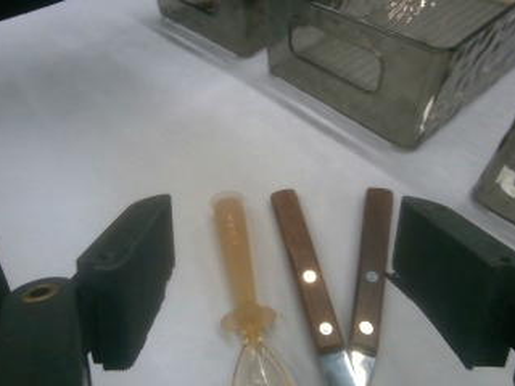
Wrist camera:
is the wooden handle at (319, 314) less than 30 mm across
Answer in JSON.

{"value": true}

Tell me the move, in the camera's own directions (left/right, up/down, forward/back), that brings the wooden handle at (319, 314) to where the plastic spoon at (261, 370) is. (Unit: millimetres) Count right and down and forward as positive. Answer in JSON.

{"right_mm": -28, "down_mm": 26, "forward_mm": -3}

